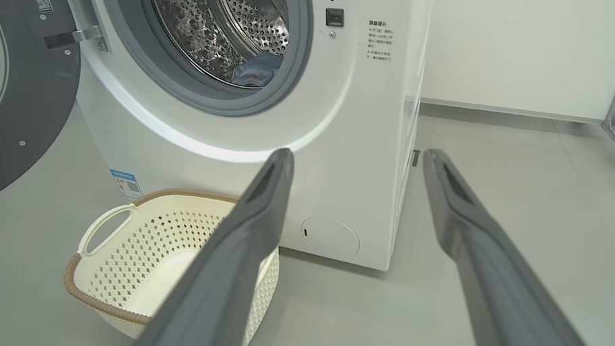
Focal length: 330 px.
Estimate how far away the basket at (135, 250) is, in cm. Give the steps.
Physical span ≈ 21.0 cm
Endpoints: (94, 308), (181, 189)
Span in pixels = √((181 − 94)² + (308 − 189)²) = 147 px
Depth = focal length × physical span ÷ span in pixels = 330 × 21.0 ÷ 147 = 47.1 cm
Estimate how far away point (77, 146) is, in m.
0.937
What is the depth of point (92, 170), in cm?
84.1
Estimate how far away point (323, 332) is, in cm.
49.1
